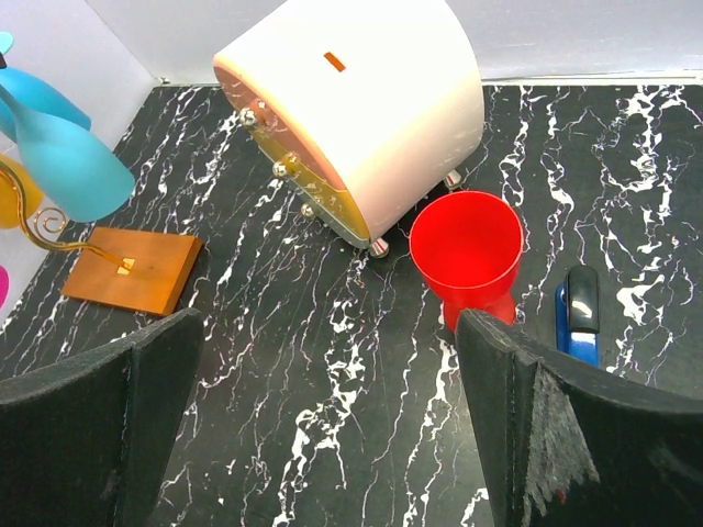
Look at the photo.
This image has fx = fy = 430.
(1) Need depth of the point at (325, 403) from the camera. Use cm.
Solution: Around 47.1 cm.
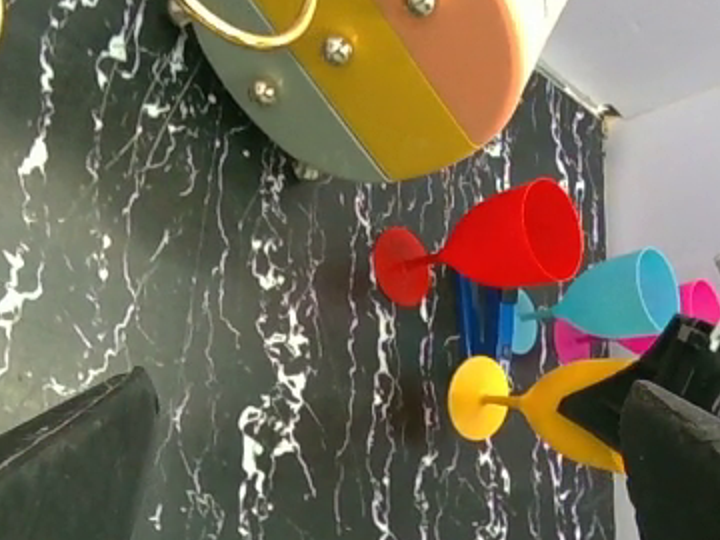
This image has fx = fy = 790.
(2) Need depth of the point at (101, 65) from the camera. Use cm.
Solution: Around 55.2 cm.
